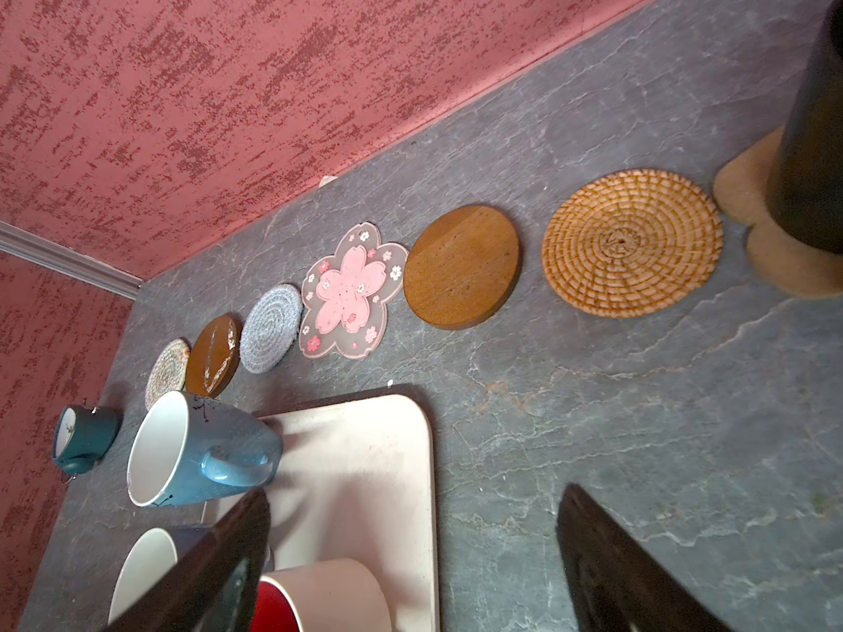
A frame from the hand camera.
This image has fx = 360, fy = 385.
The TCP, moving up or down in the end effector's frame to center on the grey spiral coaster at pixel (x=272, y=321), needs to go 11.9 cm down.
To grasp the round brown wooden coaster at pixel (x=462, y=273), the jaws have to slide right.
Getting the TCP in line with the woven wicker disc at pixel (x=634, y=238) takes 15.4 cm to the right and 2.0 cm up.
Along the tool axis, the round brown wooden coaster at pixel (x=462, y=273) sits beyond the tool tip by 22.3 cm.
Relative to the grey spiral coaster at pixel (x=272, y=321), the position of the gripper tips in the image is lower.
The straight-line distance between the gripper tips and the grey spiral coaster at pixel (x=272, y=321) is 38.1 cm.
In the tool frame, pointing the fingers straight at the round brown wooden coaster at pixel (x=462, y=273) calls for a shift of 4.4 cm to the right and 2.2 cm down.
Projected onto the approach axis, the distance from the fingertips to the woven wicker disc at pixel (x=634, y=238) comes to 17.9 cm.
